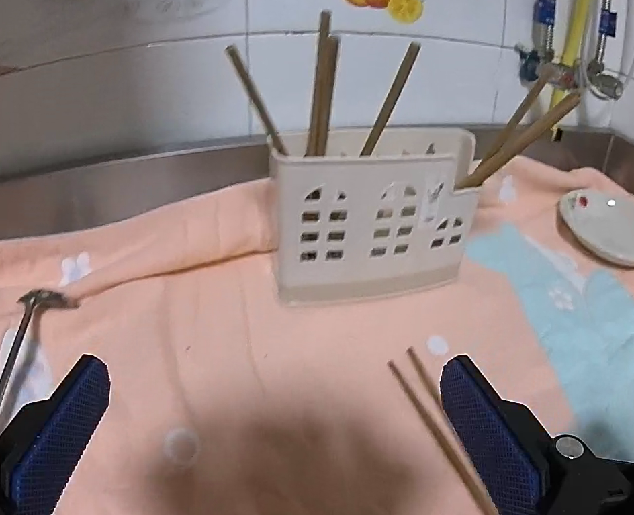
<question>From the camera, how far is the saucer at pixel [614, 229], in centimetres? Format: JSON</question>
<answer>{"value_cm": 49.8}</answer>
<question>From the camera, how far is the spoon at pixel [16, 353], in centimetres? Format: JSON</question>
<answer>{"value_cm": 25.8}</answer>
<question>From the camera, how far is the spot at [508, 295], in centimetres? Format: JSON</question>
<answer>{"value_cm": 39.8}</answer>
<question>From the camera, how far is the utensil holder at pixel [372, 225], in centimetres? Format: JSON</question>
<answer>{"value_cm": 34.1}</answer>
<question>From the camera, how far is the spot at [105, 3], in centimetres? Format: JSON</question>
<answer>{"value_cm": 29.1}</answer>
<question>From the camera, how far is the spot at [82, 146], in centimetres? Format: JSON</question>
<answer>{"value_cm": 36.0}</answer>
